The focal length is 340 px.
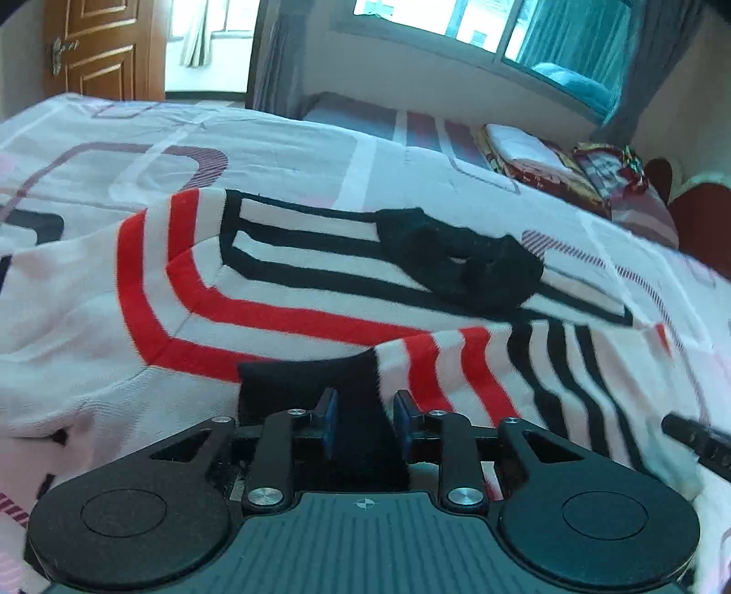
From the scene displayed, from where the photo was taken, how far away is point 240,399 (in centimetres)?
14.7

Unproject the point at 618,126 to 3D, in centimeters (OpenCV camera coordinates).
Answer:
(148.1, -111.2, 135.5)

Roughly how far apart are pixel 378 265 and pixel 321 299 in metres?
0.058

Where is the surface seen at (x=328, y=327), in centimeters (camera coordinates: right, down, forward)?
(-2.2, 0.7, 19.5)

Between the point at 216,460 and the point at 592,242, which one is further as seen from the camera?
the point at 592,242

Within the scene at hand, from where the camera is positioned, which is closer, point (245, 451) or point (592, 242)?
point (245, 451)

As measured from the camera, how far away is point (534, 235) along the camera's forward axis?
1.153 ft

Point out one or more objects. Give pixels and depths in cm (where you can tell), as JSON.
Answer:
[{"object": "small white sweater", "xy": [283, 283], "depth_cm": 20.9}, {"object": "wooden door", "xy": [101, 46]}, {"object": "black collar", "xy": [462, 256], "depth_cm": 27.5}, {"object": "black sleeve cuff", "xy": [315, 384]}]

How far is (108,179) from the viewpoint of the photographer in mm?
256

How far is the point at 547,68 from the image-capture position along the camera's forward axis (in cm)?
172.3

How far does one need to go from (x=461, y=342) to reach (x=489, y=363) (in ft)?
0.075

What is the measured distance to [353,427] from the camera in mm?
145

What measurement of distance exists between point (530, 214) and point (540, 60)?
2.975 metres

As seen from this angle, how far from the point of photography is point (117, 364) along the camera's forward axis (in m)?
0.138

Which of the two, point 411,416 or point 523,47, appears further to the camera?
point 523,47

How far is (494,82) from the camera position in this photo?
1.416 meters

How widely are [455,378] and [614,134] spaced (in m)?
2.164

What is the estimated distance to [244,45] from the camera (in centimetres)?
229.4
